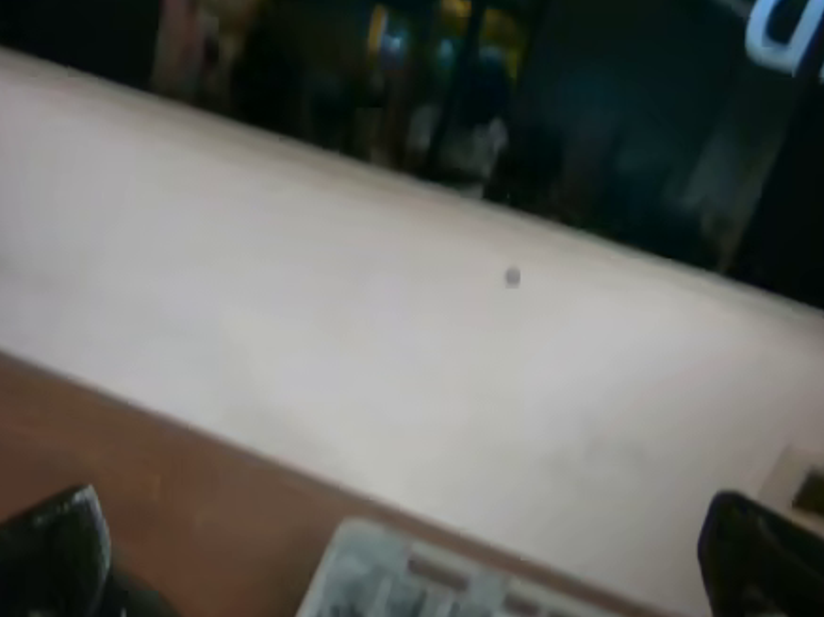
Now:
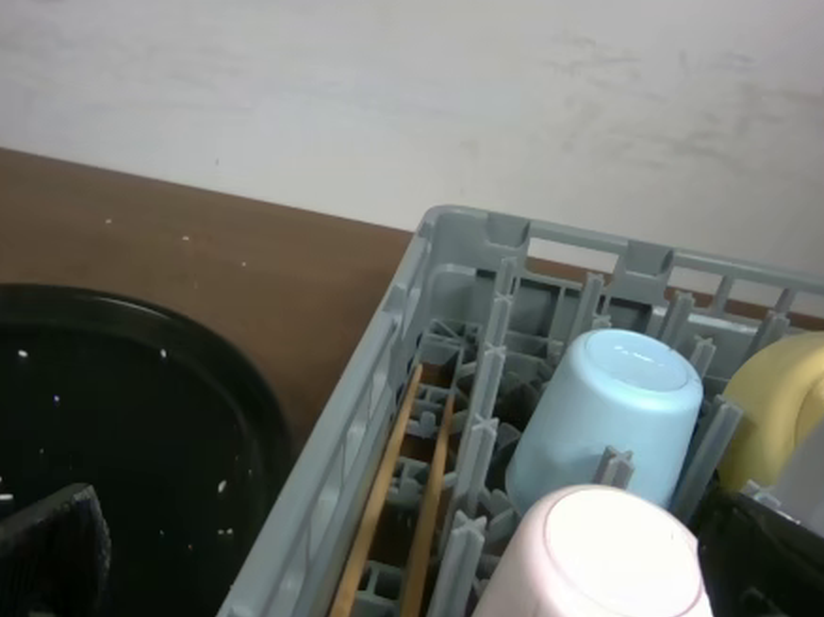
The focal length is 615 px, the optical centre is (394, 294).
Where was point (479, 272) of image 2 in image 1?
[373, 568]
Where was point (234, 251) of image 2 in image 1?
[190, 498]
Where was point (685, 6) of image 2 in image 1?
[552, 371]
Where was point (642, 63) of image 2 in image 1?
[520, 401]
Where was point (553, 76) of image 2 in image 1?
[456, 396]
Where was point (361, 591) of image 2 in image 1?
out of view
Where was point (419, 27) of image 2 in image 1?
[363, 343]
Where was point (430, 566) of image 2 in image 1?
out of view
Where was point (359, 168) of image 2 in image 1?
[302, 429]
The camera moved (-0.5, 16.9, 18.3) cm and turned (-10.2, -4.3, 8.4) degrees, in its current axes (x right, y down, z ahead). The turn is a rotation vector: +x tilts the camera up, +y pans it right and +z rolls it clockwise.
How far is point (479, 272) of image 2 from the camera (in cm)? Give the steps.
Same point in image 1: (373, 568)
Lens distortion: small
Corrected for the turn = (373, 568) rotated by (10.2, 4.3, -8.4) degrees = (449, 443)
Parallax in y = 443 - 272 = 171 px
Pixels from centre = 443 - 294 = 149 px
Depth = (focal length × move down - pixels from centre × move ahead) / parallax = (615 × 16.9 - 149 × 18.3) / 171 = (10393.5 - 2726.7) / 171 = 7666.8 / 171 = 44.8 cm
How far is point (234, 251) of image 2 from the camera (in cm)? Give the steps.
Same point in image 1: (190, 498)
Lens distortion: small
Corrected for the turn = (190, 498) rotated by (10.2, 4.3, -8.4) degrees = (270, 402)
Parallax in y = 402 - 251 = 151 px
Pixels from centre = 402 - 294 = 108 px
Depth = (focal length × move down - pixels from centre × move ahead) / parallax = (615 × 16.9 - 108 × 18.3) / 151 = (10393.5 - 1976.4) / 151 = 8417.1 / 151 = 55.7 cm
